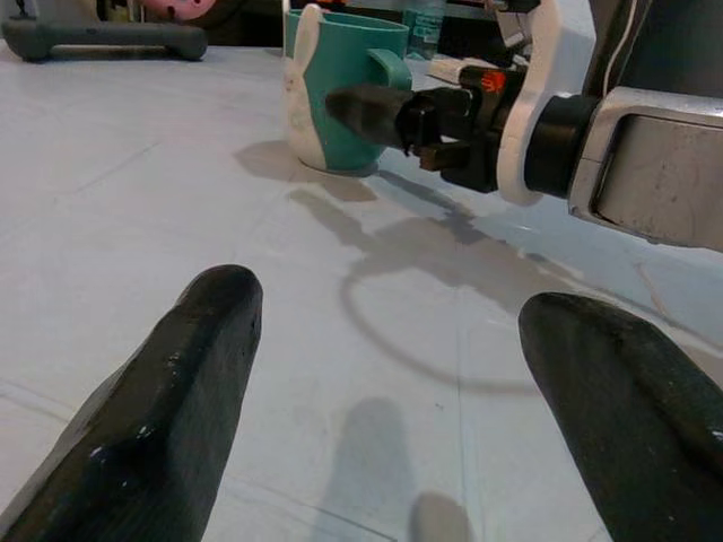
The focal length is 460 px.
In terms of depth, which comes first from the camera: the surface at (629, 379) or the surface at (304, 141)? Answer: the surface at (629, 379)
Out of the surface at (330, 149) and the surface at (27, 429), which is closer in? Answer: the surface at (27, 429)
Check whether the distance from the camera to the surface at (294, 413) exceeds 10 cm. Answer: yep
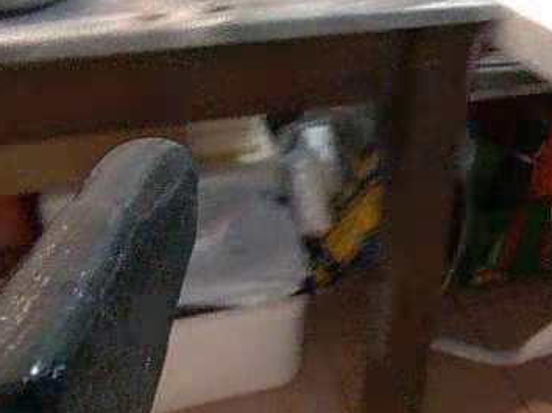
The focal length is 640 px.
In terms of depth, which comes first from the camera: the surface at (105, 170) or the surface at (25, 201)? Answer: the surface at (105, 170)
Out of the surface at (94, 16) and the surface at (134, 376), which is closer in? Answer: the surface at (134, 376)
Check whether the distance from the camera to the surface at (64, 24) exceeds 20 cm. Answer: yep
